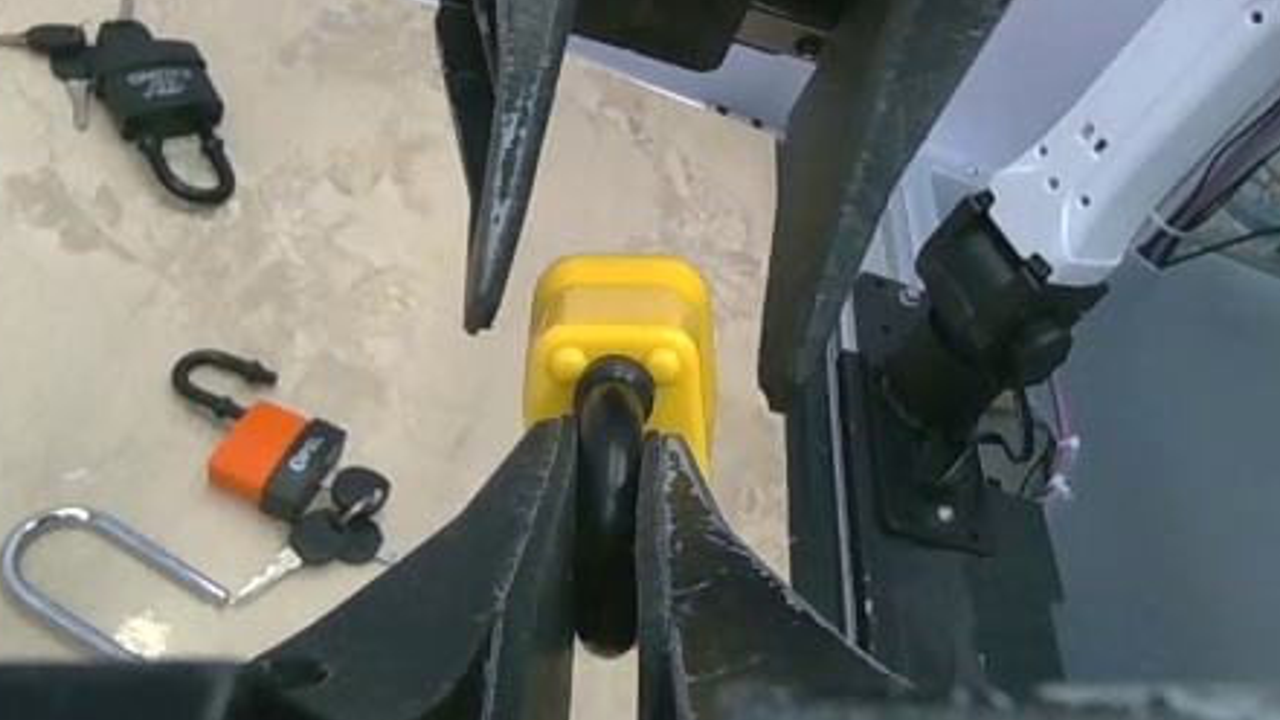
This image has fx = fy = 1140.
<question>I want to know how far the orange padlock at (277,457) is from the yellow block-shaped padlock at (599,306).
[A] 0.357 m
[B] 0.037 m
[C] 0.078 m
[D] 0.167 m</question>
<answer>[A]</answer>
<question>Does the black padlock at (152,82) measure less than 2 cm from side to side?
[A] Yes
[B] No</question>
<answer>[B]</answer>
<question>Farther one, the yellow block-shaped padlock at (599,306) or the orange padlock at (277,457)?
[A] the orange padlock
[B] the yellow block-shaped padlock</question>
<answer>[A]</answer>
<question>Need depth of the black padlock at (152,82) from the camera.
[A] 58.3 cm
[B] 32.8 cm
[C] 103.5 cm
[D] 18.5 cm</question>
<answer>[A]</answer>
